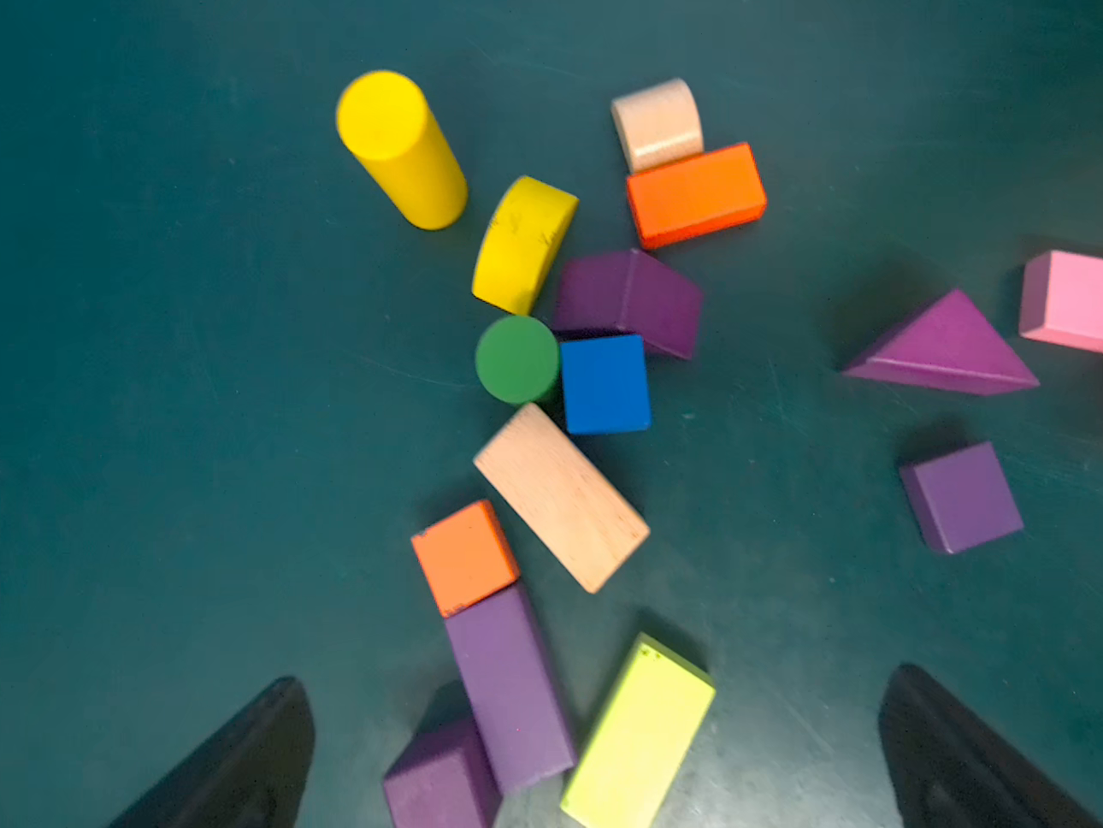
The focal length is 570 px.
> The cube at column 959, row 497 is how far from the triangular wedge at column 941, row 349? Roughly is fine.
2 inches
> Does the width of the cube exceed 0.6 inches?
yes
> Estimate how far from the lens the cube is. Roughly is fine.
8 inches
